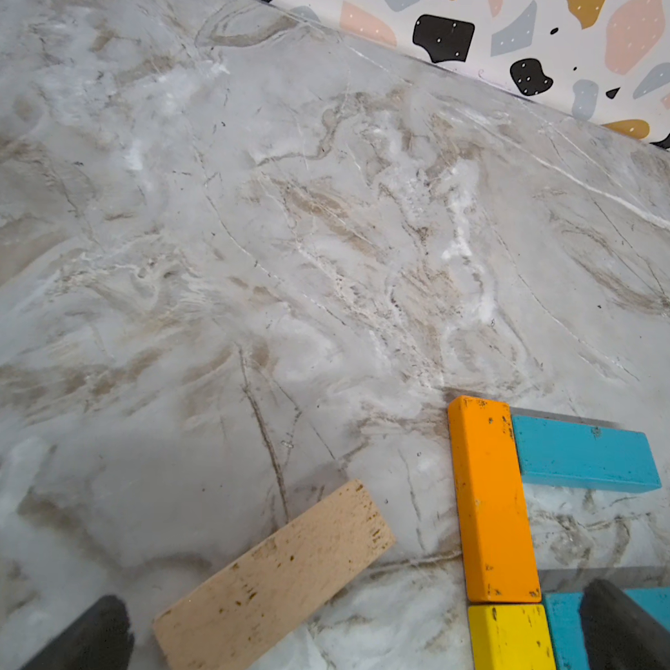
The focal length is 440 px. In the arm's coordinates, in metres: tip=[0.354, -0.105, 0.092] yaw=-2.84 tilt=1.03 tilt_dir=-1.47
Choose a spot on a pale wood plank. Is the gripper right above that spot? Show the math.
Pale wood plank: pixel (273, 591)
Going straight down, the gripper lands at: (278, 623)
Gap right in the picture: about -0.002 m
Gap up in the picture: about 0.009 m
Picture right, in the arm's axes = (cos(yaw), sin(yaw)) = (cos(-2.84), sin(-2.84)) = (-0.955, -0.297)
Picture up, in the arm's axes = (-sin(yaw), cos(yaw)) = (0.297, -0.955)
Move = gap right * picture right + gap up * picture up = -0.002 * (-0.955, -0.297) + 0.009 * (0.297, -0.955) = (0.005, -0.008) m
Target = tip + move = (0.354, -0.105) + (0.005, -0.008) = (0.359, -0.113) m
Length of the move = sqrt(0.005^2 + (-0.008)^2) = 0.009 m
Lined up (within 0.02 m)? 0.009 < 0.02, so yes
